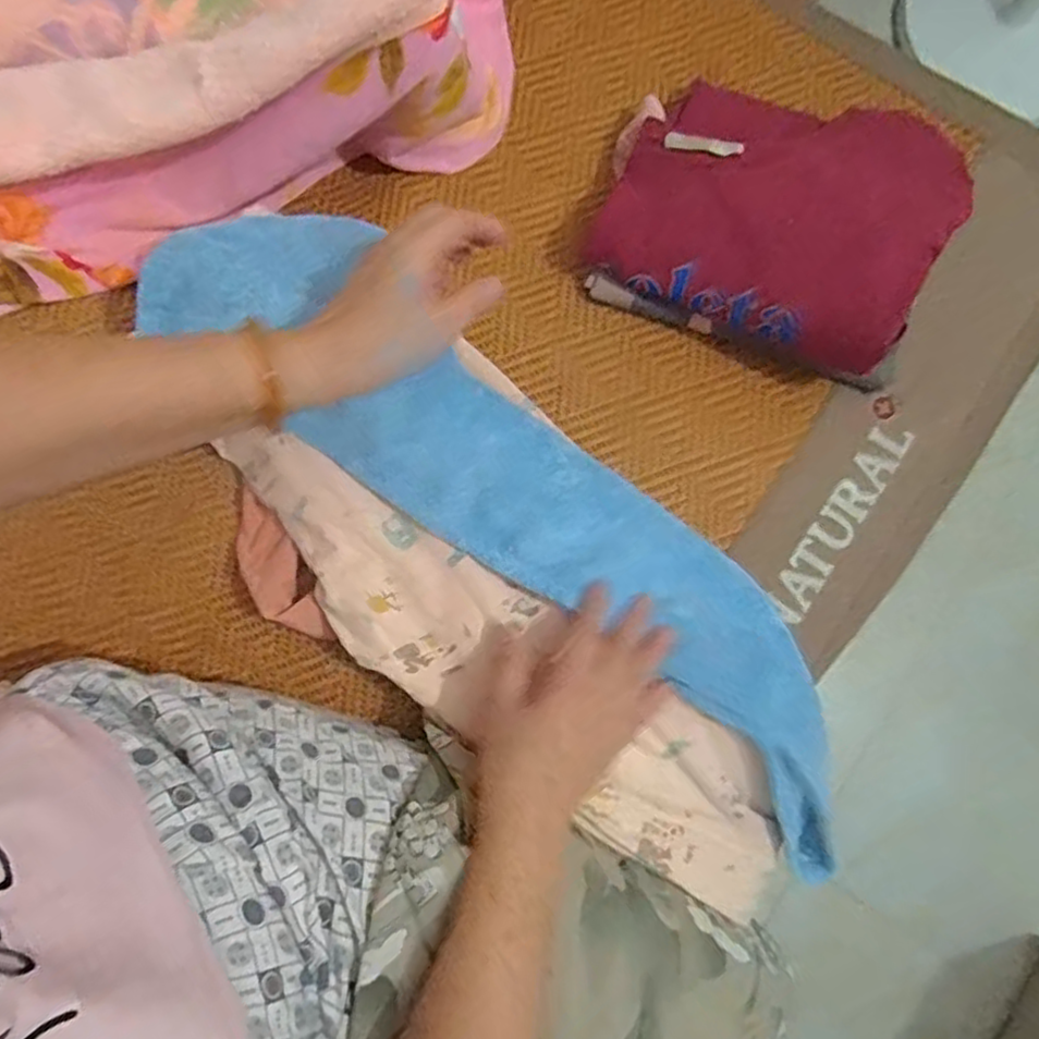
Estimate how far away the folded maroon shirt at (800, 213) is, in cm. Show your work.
Opposite edges: (614, 148), (933, 264)
Real span: about 24.3 cm
Apparent span = sqrt((933 - 614)^2 + (264 - 148)^2) = 339 px
Focal length: about 730 px
Depth = focal length * real span / apparent span = 730 * 24.3 / 339 = 52.3 cm
